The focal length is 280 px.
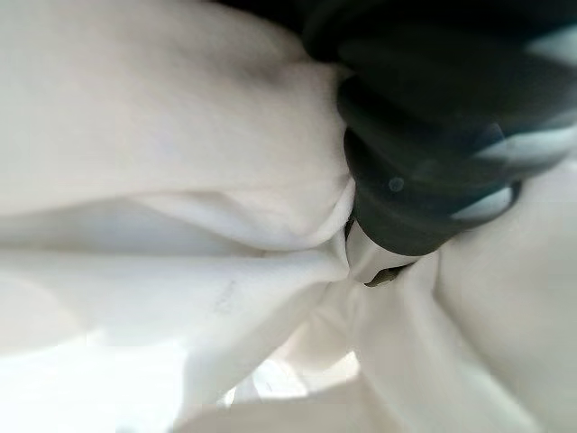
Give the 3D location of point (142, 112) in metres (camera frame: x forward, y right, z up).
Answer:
(0.061, -0.033, 0.026)

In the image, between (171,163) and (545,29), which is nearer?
(545,29)

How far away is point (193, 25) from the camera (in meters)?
0.060

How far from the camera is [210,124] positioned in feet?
0.210

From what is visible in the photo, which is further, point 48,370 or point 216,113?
point 48,370

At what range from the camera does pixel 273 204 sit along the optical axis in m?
0.070

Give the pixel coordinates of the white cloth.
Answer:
[181, 180]

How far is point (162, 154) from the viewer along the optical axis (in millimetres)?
65

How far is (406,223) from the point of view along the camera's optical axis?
0.066m

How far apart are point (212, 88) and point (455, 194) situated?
2.26 inches

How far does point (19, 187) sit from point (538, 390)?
125mm

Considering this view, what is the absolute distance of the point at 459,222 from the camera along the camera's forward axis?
0.209ft

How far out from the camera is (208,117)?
0.064 meters

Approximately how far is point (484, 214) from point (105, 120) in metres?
0.085

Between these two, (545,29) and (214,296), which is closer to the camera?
(545,29)

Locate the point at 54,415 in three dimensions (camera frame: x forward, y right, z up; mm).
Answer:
(94, -81, -60)

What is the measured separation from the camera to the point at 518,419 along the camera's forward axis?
2.69 inches

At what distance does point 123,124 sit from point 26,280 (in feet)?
0.155
